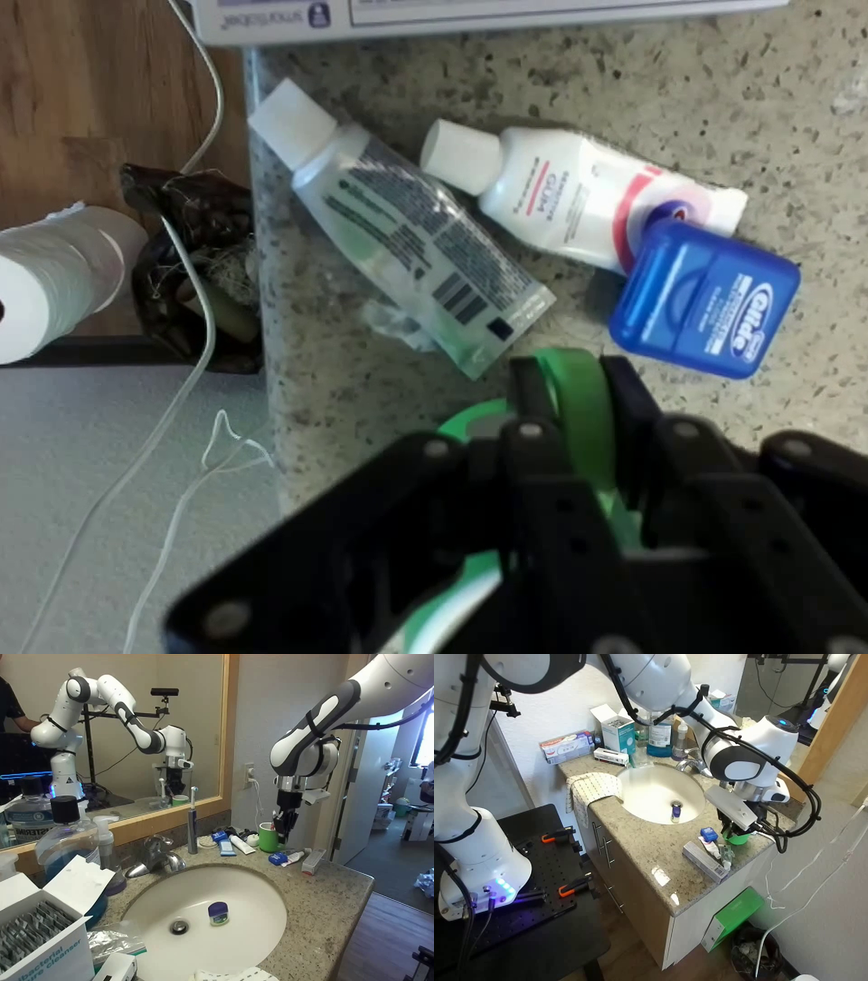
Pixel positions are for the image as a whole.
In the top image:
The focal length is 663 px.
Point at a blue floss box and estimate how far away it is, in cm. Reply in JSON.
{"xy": [707, 300], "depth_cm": 19.2}
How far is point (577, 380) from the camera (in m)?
0.16
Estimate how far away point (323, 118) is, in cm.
17.4
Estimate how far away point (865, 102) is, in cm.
20.0
